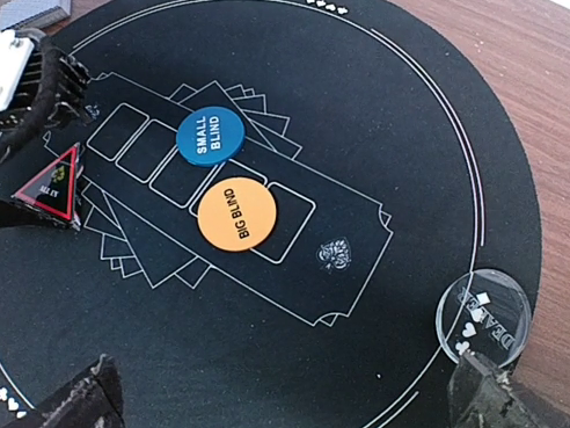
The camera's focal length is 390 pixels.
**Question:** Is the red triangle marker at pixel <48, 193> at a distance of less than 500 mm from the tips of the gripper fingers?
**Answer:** yes

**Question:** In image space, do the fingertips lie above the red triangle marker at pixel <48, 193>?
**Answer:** No.

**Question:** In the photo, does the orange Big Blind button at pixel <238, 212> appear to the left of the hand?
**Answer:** yes

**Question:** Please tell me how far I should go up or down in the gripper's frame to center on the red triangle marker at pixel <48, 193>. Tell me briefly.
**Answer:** It's 23 mm down in the gripper's frame.

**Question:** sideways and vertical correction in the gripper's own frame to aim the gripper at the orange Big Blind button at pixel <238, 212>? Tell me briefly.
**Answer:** Shift 30 mm to the left and 30 mm down.

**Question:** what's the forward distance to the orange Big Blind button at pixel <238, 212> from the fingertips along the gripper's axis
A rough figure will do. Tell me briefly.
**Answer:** 149 mm.

